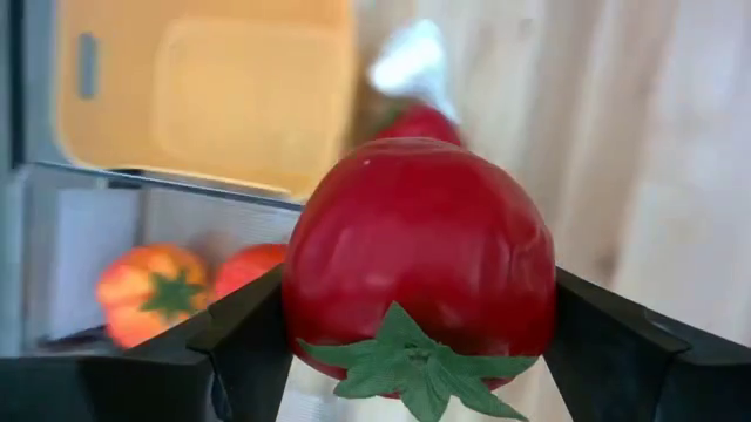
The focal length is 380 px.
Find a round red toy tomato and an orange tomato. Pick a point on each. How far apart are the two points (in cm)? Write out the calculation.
Round red toy tomato: pixel (420, 245), depth ≈ 7.0 cm
Orange tomato: pixel (153, 288), depth ≈ 27.9 cm
Difference in the image plane ≈ 18.1 cm
Depth difference = 27.9 - 7.0 = 20.9 cm
Straight-line distance = √(difference in the image plane² + depth difference²) = √(18.1² + 20.9²) = 27.6 cm
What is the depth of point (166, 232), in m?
0.340
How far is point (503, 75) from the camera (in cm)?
27.6
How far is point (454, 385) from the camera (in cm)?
6.9
